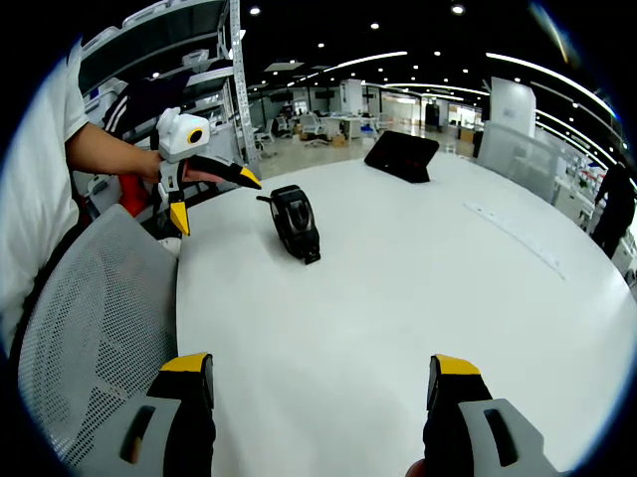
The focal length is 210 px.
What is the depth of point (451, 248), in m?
0.275
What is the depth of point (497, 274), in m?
0.225
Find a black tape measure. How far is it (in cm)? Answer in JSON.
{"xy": [293, 216], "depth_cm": 26.5}
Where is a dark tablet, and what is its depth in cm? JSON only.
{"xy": [401, 154], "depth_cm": 53.0}
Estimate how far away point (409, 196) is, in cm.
41.6
